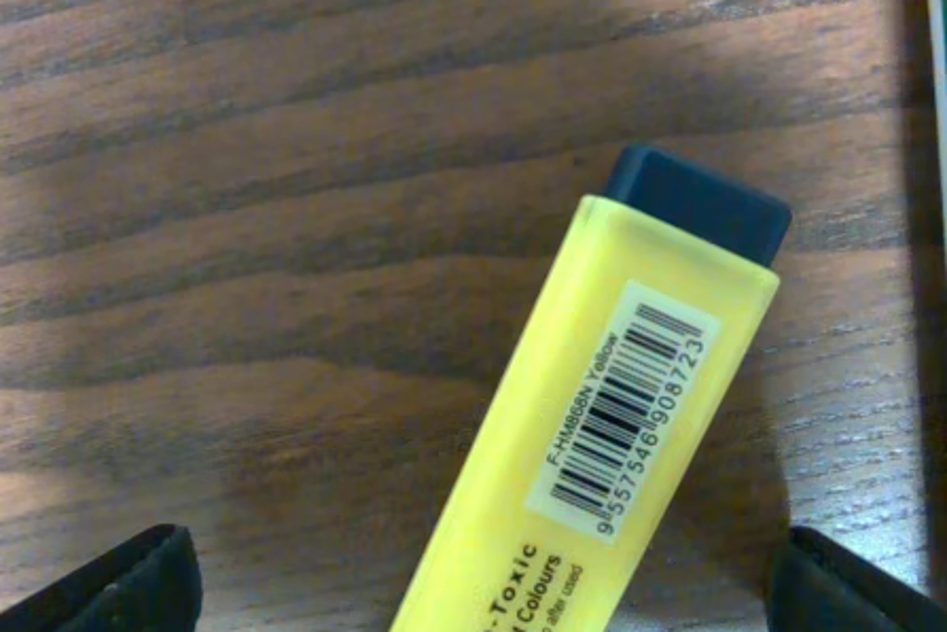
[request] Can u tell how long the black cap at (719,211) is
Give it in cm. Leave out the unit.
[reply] 2.1
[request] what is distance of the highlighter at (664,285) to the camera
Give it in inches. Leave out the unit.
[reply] 3.1
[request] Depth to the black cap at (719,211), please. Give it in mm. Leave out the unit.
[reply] 80
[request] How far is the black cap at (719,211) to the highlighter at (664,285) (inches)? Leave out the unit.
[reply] 0.4
